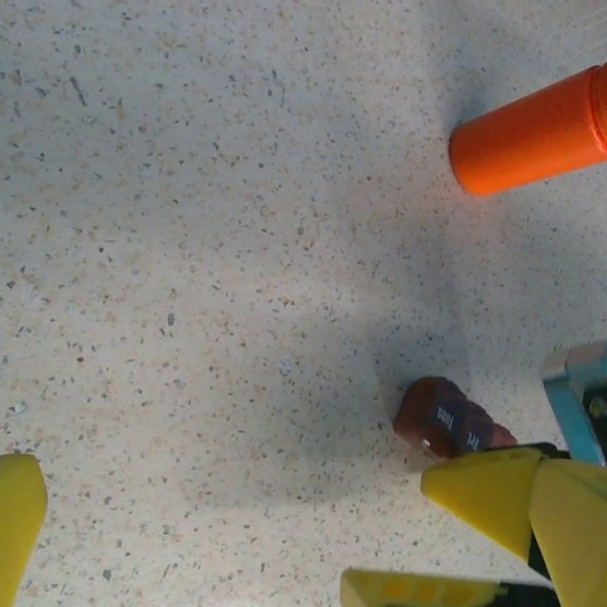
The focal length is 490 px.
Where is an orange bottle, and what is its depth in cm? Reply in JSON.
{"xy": [605, 113], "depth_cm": 25.2}
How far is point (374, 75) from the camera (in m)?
0.300
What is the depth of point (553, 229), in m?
0.397
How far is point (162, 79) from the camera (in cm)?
22.5
